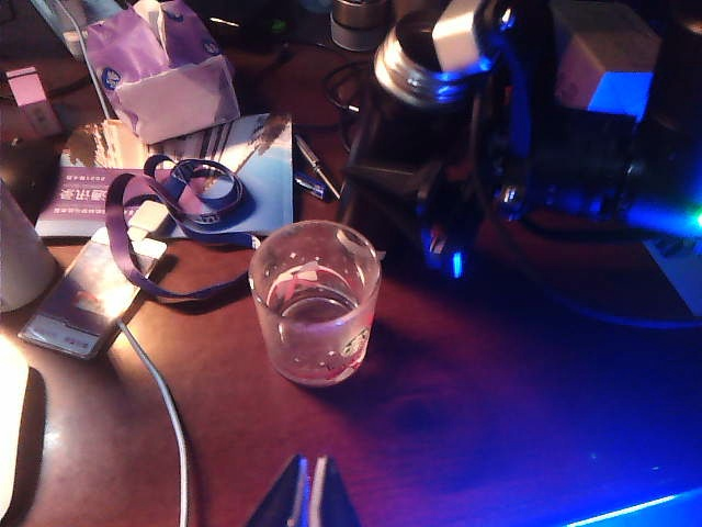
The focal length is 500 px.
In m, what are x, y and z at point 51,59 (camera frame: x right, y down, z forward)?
(-0.344, -0.228, 0.555)

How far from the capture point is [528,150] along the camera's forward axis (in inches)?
10.02

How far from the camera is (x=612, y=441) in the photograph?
0.34 metres

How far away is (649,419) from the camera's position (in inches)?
13.68

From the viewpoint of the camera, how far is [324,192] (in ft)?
1.48

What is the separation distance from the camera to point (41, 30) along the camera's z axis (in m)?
0.59

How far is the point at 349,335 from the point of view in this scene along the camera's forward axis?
0.981ft

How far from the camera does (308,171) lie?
47.2 centimetres

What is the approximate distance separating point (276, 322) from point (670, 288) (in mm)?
335

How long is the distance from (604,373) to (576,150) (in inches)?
7.50

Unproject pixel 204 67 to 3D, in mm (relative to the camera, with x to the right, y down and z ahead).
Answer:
(-136, -172, 437)

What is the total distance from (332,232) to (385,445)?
143mm

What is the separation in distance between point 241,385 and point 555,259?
0.28 meters

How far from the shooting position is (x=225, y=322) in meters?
0.37

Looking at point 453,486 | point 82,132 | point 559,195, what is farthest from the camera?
point 82,132

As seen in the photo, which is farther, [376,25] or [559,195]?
[376,25]

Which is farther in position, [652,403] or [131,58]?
[131,58]
